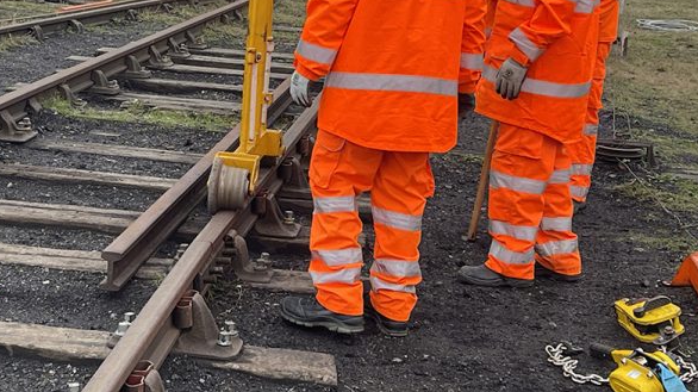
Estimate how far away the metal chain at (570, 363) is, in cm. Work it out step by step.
Endpoints: (551, 343), (599, 386)
True size ≈ 25.1 cm
Size in the image = √((599 - 551)² + (386 - 343)²) = 64 px
Focal length ≈ 1080 px
Distance from the camera = focal length · true size / size in the image = 1080 · 25.1 / 64 = 423.6 cm
